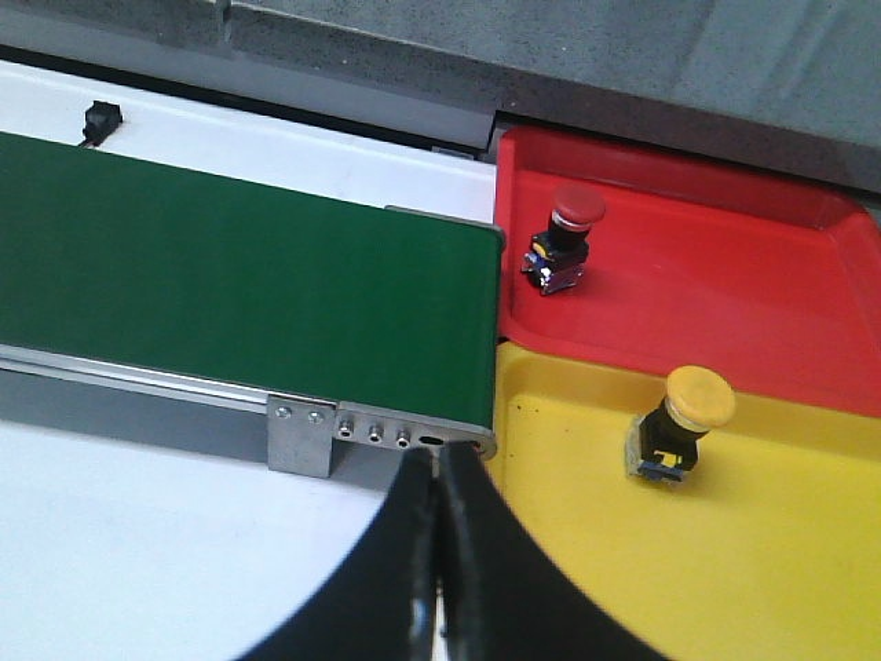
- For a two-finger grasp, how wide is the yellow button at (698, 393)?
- ~3.6 centimetres
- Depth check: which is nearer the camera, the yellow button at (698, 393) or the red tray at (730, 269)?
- the yellow button
